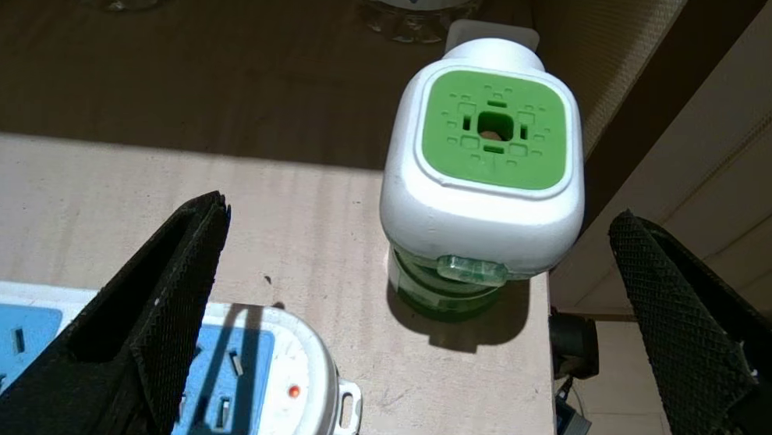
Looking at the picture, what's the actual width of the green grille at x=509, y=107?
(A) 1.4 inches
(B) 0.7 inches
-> A
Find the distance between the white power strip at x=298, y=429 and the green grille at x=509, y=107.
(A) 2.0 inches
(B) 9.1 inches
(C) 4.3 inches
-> C
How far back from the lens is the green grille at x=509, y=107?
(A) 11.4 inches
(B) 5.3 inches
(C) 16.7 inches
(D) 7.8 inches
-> B
